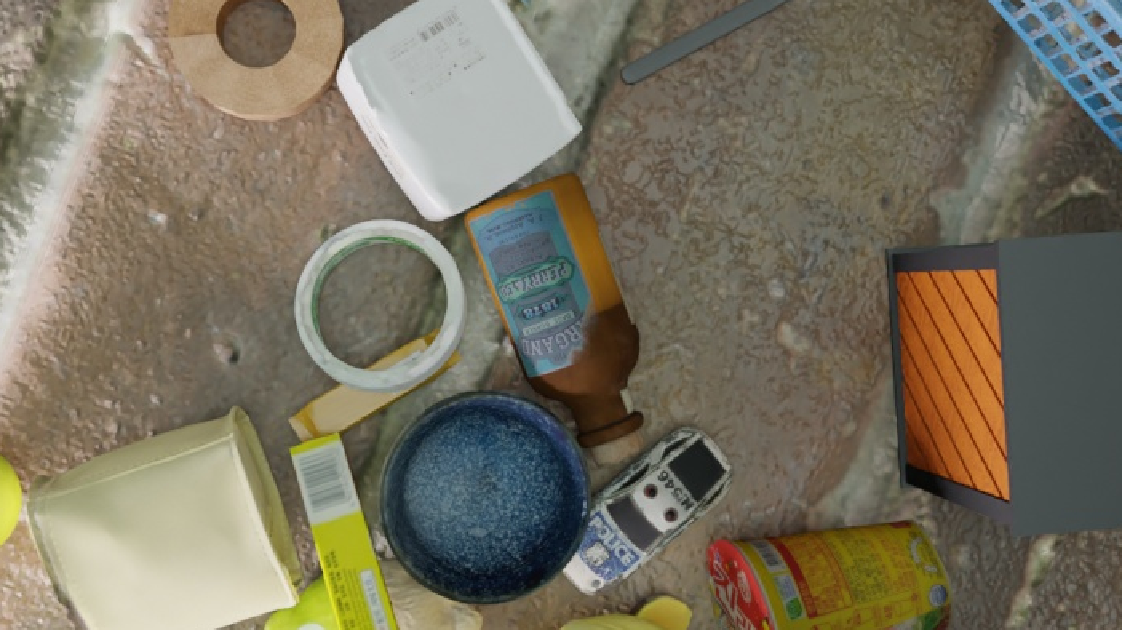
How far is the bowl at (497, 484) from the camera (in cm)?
80.6
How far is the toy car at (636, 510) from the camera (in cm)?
82.4
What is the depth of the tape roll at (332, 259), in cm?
80.6
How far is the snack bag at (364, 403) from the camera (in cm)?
81.8
